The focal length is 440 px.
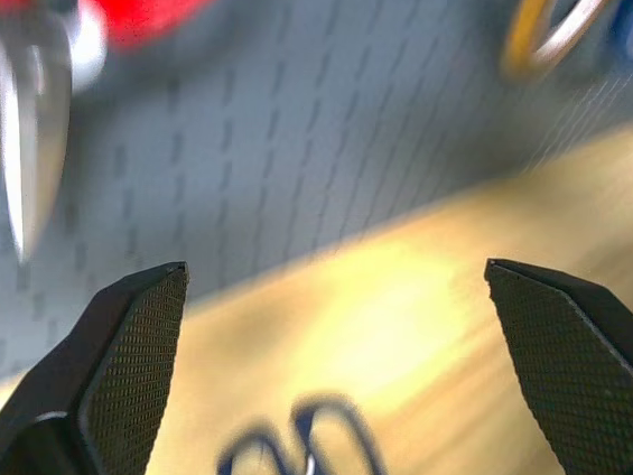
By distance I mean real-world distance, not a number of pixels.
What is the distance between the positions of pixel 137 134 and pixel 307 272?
15.6 centimetres

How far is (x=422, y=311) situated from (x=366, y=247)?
0.199 feet

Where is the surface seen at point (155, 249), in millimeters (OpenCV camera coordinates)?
(-83, 6, 225)

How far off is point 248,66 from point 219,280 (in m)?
0.142

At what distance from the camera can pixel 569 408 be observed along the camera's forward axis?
0.250 ft

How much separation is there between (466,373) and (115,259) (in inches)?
8.42

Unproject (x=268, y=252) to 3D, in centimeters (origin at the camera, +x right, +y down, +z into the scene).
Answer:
(-3.1, 1.0, 28.4)

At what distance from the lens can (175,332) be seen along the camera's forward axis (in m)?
0.096

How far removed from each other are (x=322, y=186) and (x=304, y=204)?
0.050ft

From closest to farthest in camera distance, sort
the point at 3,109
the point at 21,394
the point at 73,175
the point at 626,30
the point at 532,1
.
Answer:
the point at 21,394 → the point at 3,109 → the point at 73,175 → the point at 532,1 → the point at 626,30

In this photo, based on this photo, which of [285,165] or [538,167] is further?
[538,167]

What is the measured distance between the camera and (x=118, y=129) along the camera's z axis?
16.6 centimetres

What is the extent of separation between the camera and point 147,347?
0.259ft

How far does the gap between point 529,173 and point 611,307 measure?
1.241ft

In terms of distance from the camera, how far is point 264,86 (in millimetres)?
190

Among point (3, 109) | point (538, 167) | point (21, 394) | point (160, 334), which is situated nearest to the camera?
point (21, 394)

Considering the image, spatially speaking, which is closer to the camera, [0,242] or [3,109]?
[3,109]

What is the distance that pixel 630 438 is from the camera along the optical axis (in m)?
0.063

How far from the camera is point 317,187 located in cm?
26.3

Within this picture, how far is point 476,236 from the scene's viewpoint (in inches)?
13.81

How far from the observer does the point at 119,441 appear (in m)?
0.066

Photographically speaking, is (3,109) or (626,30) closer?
(3,109)

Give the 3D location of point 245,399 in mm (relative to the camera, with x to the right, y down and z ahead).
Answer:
(-39, 89, 241)
